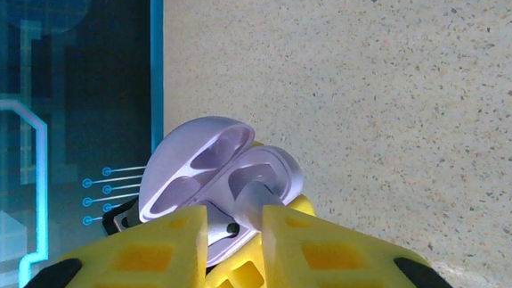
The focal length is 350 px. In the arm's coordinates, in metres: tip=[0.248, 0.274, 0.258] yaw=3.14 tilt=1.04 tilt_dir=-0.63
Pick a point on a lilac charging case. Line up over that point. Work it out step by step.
Lilac charging case: at (207, 160)
Spot straight below the gripper: (260, 216)
Gap right in the picture ≈ -0.021 m
Gap up in the picture ≈ 0.015 m
Picture right, in the arm's axes = (cos(yaw), sin(yaw)) = (cos(3.14), sin(3.14)) = (-1.000, 0.002)
Picture up, in the arm's axes = (-sin(yaw), cos(yaw)) = (-0.002, -1.000)
Move = gap right × picture right + gap up × picture up = -0.021 × (-1.000, 0.002) + 0.015 × (-0.002, -1.000) = (0.021, -0.015) m
New position = tip + move = (0.248, 0.274) + (0.021, -0.015) = (0.269, 0.259) m
Distance to move = √(0.021² + (-0.015)²) = 0.026 m
Lined up already (within 0.02 m)? 0.026 ≥ 0.02, so no
